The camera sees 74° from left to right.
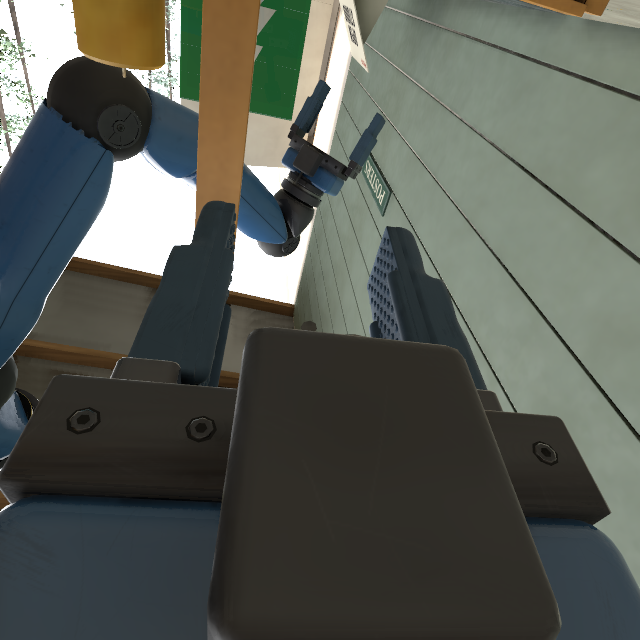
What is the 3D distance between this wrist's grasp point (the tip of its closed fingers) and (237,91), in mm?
72

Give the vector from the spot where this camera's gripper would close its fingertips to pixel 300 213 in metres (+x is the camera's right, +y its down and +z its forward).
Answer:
(-0.026, -0.140, 0.503)

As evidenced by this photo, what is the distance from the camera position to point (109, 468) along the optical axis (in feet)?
0.198

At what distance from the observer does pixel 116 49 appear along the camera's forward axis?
0.633 ft

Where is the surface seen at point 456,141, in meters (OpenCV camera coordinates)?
(0.323, -0.422, 0.992)

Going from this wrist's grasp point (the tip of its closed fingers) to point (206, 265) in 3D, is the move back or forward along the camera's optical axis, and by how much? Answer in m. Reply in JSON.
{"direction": "back", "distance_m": 0.042}

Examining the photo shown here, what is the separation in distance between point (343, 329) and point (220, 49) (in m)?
1.635

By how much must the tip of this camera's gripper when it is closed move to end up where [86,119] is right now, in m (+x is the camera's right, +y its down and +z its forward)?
(-0.215, -0.162, 0.239)

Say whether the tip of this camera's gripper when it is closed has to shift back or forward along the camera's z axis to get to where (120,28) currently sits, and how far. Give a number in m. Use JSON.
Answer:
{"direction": "forward", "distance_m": 0.032}

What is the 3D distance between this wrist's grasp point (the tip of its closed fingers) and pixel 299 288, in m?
2.884

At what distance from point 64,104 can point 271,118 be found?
9.207 ft

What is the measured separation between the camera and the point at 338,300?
1913mm

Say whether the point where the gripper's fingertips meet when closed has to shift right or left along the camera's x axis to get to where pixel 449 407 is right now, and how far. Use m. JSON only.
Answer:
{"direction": "right", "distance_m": 0.021}

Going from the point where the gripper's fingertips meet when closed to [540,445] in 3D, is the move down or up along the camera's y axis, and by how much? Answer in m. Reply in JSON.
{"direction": "down", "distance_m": 0.050}

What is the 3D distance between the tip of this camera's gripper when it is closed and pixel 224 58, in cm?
8.0

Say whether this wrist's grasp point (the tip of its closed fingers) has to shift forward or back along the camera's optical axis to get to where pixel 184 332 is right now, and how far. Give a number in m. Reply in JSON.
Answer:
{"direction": "back", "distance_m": 0.061}

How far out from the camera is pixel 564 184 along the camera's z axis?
64.7cm

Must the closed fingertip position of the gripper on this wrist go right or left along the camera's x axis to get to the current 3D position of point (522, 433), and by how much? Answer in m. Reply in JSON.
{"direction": "right", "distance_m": 0.043}

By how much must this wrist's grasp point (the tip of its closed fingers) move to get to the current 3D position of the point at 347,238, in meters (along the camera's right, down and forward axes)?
(0.127, -0.336, 1.714)

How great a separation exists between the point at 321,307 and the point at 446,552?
2.211 m
